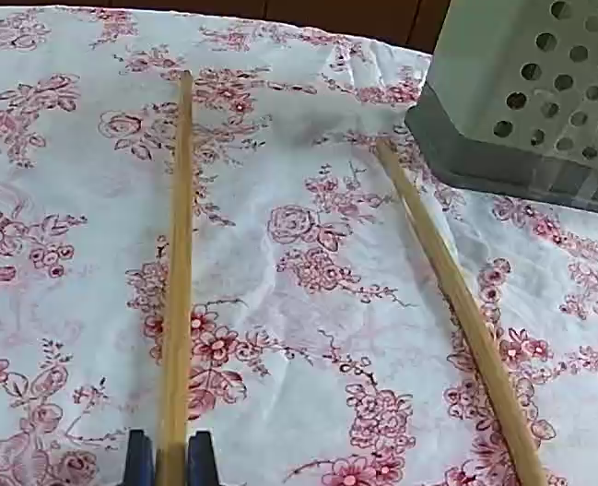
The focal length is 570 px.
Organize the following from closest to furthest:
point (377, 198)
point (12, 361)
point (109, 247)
1. point (12, 361)
2. point (109, 247)
3. point (377, 198)

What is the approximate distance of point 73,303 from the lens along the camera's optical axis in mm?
144

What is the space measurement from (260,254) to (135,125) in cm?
7.9

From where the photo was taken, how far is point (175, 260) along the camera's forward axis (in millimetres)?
163

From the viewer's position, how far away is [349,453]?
13.4 cm

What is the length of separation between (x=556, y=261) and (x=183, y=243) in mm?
150

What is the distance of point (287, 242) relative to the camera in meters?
0.184

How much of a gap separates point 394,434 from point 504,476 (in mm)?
35

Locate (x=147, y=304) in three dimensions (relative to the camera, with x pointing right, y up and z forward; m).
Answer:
(-0.041, -0.017, 0.151)

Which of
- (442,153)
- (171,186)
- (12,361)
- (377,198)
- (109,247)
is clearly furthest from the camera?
(442,153)

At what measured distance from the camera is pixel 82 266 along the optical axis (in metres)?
0.155

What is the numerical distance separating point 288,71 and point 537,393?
0.612 ft

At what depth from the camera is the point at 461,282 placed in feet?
0.605

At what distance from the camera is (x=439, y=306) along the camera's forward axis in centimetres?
18.0

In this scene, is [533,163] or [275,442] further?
[533,163]

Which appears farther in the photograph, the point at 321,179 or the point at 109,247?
the point at 321,179

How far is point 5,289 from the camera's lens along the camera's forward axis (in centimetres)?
14.2

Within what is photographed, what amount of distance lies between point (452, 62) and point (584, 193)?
0.297 feet

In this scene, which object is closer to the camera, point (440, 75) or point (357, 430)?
point (357, 430)

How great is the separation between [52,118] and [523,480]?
0.207 meters

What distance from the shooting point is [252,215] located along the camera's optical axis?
189 mm

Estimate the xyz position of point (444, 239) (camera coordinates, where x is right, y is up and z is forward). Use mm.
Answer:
(54, 2, 204)

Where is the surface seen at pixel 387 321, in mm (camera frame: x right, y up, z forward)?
(27, -23, 169)
